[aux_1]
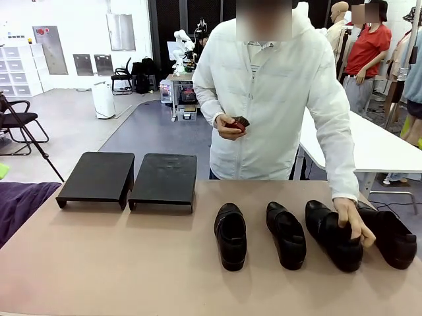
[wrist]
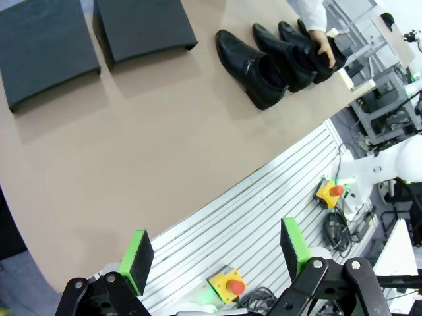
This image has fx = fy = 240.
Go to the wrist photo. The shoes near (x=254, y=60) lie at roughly 57.4 centimetres from the camera.
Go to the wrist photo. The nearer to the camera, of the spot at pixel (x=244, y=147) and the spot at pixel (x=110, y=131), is the spot at pixel (x=110, y=131).
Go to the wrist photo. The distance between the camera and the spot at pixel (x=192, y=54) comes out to 60.2 centimetres.
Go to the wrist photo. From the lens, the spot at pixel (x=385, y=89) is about 229.9 centimetres away.
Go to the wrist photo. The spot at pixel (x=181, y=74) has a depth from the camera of 57.1 centimetres.
